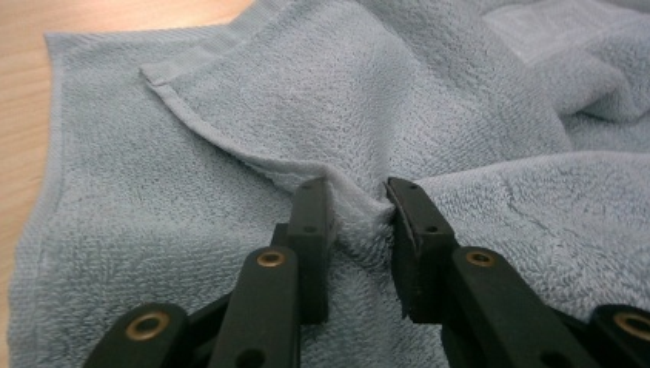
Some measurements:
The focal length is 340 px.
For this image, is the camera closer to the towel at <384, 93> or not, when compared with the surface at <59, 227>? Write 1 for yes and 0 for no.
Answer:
0
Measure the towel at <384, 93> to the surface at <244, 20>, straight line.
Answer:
About 8.8 centimetres
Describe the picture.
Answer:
A black two-fingered gripper pinches a fold of a rumpled blue-grey towel spread over a light wood-grain surface.
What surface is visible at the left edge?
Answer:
A light wood-grain surface
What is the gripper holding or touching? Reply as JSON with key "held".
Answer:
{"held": "blue-grey towel"}
